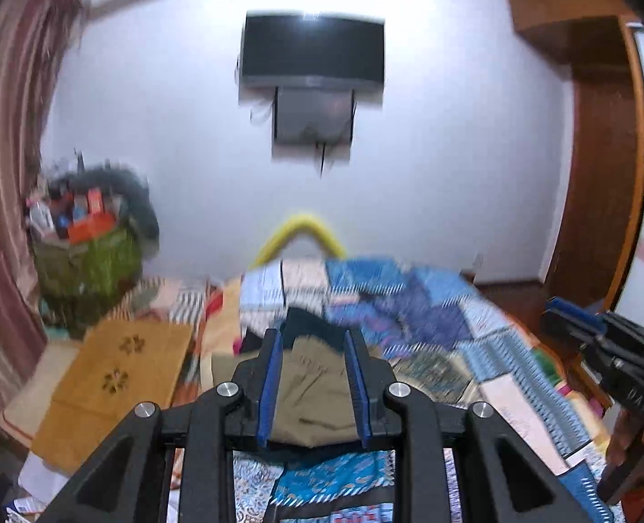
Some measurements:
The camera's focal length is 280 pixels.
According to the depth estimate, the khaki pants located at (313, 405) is 407 millimetres from the camera.
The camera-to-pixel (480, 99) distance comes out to 1338 millimetres.
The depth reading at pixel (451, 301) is 745 millimetres.
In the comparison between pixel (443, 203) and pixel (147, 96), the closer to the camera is pixel (147, 96).
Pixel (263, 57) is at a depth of 1082 millimetres.
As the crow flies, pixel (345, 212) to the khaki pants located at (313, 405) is 1266 millimetres.
